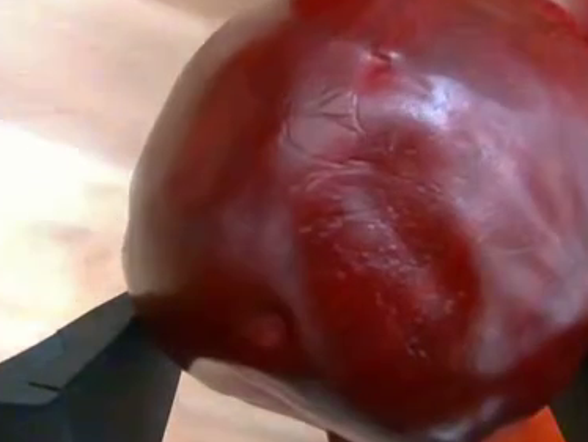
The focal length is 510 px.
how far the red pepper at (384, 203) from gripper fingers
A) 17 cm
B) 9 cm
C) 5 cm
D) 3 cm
C
